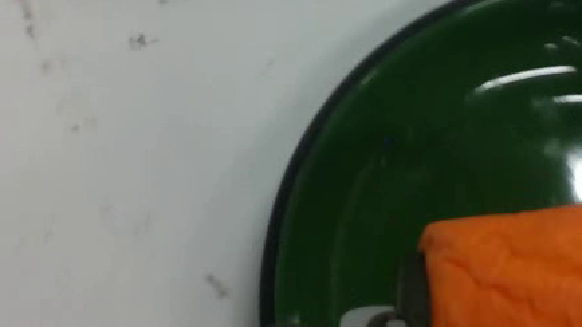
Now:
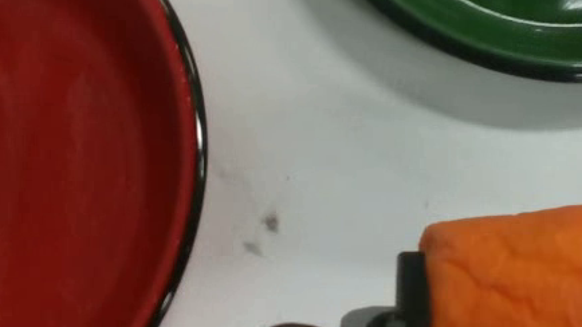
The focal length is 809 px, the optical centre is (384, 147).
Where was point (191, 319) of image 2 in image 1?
out of view
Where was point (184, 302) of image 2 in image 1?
out of view
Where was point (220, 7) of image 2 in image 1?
out of view
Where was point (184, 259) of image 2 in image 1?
out of view
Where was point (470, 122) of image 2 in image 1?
out of view
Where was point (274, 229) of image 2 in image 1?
out of view
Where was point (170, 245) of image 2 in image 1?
out of view
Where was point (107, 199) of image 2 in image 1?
out of view
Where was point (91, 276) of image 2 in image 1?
out of view
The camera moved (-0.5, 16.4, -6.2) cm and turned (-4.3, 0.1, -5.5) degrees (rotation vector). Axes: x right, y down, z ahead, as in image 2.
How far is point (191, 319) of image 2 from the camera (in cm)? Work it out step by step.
Same point in image 1: out of view, so can't triangulate
Depth by eye ≈ 29.9 cm
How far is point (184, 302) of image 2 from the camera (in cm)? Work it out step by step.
Same point in image 1: out of view, so can't triangulate
Depth by eye ≈ 30.1 cm
